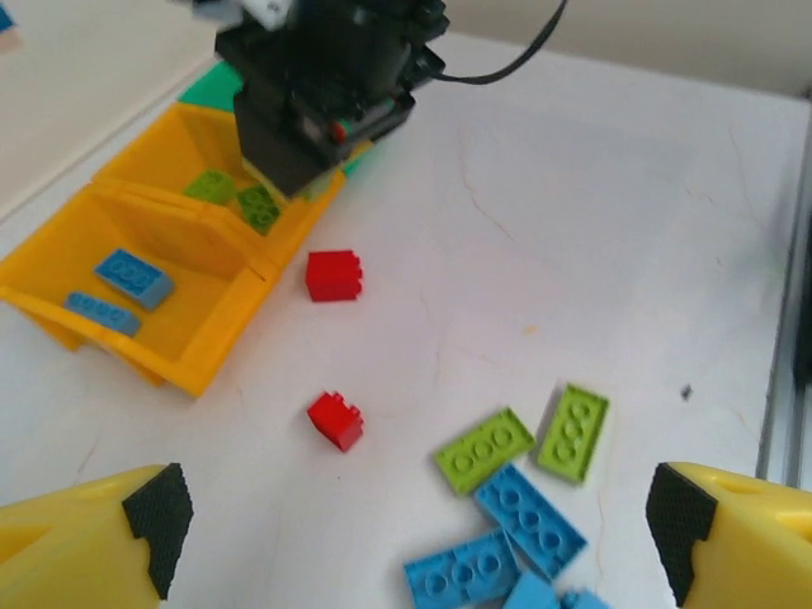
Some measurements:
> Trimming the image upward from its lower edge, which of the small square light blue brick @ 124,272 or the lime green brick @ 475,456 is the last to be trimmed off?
The small square light blue brick.
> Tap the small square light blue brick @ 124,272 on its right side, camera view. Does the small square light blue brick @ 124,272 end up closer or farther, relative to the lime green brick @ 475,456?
Farther.
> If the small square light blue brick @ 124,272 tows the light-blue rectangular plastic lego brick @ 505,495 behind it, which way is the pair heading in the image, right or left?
Left.
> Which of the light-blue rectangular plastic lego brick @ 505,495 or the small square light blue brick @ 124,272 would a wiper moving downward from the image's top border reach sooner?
The small square light blue brick.
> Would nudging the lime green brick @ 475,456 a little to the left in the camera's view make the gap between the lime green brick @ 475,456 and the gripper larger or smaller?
Smaller.
